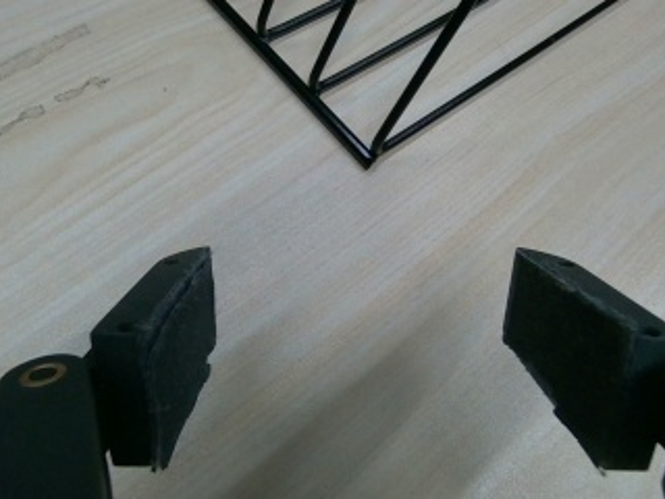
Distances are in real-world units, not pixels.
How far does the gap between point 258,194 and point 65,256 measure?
0.060 meters

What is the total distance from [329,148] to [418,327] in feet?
0.216

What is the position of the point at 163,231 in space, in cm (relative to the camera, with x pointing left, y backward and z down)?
(5.1, -13.5, -0.5)

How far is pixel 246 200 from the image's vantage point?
14.2cm

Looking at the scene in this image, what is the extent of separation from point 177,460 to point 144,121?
106 mm

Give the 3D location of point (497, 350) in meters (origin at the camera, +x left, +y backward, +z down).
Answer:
(-0.047, -0.130, 0.029)

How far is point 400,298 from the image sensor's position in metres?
0.134

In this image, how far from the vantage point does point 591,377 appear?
0.247ft

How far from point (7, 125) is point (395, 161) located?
13.0 cm

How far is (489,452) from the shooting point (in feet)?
0.391

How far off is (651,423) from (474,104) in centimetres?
12.5

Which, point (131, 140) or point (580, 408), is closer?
point (580, 408)

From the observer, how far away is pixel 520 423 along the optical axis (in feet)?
0.403

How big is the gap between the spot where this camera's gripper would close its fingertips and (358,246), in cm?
2.7

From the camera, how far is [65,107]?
0.149 m

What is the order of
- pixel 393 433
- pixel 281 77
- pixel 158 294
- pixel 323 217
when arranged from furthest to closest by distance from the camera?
pixel 281 77 → pixel 323 217 → pixel 393 433 → pixel 158 294

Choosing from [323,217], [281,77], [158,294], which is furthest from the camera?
[281,77]

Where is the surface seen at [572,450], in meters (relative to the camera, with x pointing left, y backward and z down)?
(-0.064, -0.121, 0.054)

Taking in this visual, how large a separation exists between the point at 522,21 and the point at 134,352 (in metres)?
0.197

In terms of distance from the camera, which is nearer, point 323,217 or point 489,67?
point 323,217

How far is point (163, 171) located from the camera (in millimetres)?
143

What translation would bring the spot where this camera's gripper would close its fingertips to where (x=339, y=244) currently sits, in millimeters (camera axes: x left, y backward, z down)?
(5, -26, -8)

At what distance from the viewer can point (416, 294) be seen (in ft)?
0.442

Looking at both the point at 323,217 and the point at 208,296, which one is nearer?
the point at 208,296

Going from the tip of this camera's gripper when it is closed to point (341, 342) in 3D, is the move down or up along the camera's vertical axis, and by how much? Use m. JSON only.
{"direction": "down", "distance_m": 0.020}

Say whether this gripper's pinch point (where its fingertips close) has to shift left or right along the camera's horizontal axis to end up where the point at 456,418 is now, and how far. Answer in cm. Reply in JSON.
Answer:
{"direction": "right", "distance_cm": 2.6}

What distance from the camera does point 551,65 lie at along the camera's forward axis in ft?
0.587
